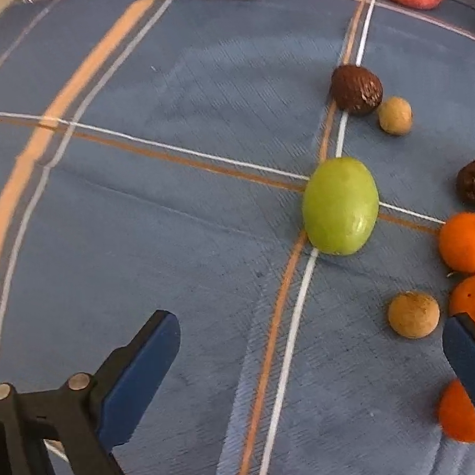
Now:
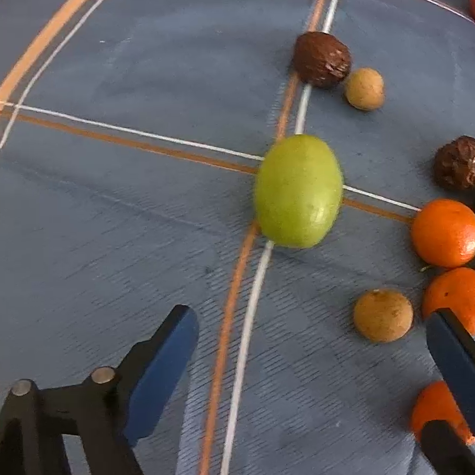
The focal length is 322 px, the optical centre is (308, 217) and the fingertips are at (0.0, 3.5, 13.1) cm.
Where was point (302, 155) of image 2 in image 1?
[343, 175]
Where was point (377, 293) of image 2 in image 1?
[408, 294]
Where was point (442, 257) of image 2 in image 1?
[465, 263]
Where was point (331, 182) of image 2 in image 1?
[369, 199]
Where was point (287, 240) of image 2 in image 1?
[331, 248]
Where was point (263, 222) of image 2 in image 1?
[310, 232]
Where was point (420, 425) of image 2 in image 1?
[446, 418]
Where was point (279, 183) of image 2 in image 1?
[323, 200]
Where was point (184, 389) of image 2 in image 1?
[232, 381]
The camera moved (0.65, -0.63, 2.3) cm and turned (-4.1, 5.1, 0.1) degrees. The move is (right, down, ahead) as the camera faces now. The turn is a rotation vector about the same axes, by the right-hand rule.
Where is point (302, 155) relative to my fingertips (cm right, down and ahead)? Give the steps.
Match in image 1: (343, 175)
Lens distortion: too large to triangulate
Estimated depth ≈ 13.3 cm
Right of the camera = (x - centre x) × depth / focal length = (302 - 308) × 13.3 / 322 = -0.2 cm
Down from the camera = (y - centre y) × depth / focal length = (155 - 217) × 13.3 / 322 = -2.6 cm
Offset = (right, down, depth) - fingertips = (-0.2, -2.6, 13.3) - (0.0, 3.5, 13.1) = (-0.2, -6.1, 0.2) cm
Between the fingers? no
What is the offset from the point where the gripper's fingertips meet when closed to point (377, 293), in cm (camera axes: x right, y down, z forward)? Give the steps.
Match in image 1: (408, 294)
Lens distortion: too large to triangulate
Estimated depth ≈ 14.1 cm
Right of the camera = (x - centre x) × depth / focal length = (377 - 308) × 14.1 / 322 = 3.0 cm
Down from the camera = (y - centre y) × depth / focal length = (293 - 217) × 14.1 / 322 = 3.3 cm
Offset = (right, down, depth) - fingertips = (3.0, 3.3, 14.1) - (0.0, 3.5, 13.1) = (3.0, -0.2, 1.0) cm
Between the fingers? maybe
